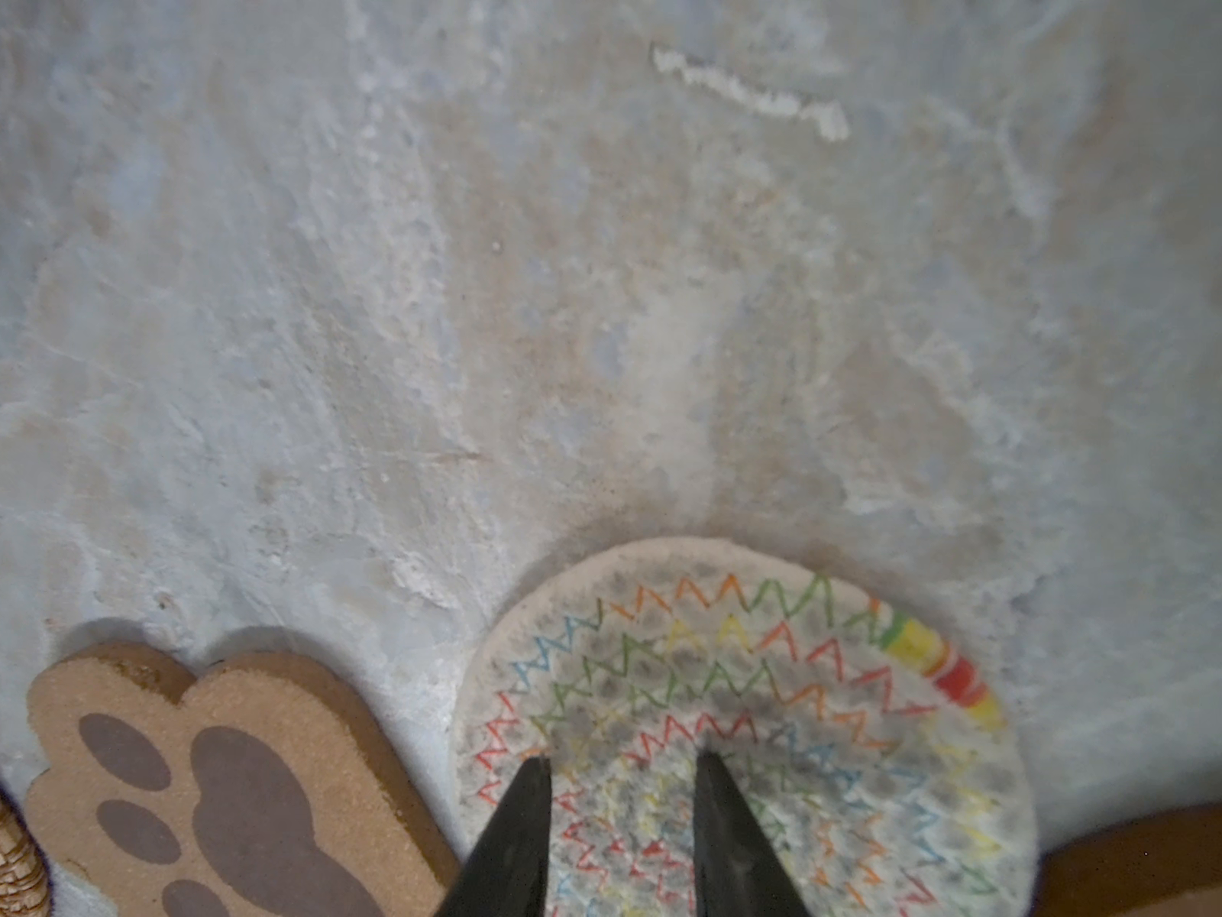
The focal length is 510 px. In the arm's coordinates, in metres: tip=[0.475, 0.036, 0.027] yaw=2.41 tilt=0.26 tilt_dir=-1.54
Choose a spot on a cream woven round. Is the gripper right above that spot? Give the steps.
Cream woven round: at (745, 714)
Spot straight below the gripper: (621, 762)
Offset right in the picture ≈ 0.022 m
Offset up in the picture ≈ 0.014 m
Picture right, in the arm's axes = (cos(yaw), sin(yaw)) = (cos(2.41), sin(2.41)) = (-0.744, 0.668)
Picture up, in the arm's axes = (-sin(yaw), cos(yaw)) = (-0.668, -0.744)
Move = offset right × picture right + offset up × picture up = 0.022 × (-0.744, 0.668) + 0.014 × (-0.668, -0.744) = (-0.026, 0.004) m
New position = tip + move = (0.475, 0.036) + (-0.026, 0.004) = (0.449, 0.040) m
Length of the move = √((-0.026)² + 0.004²) = 0.026 m
Lined up (within 0.02 m)? 0.026 ≥ 0.02, so no
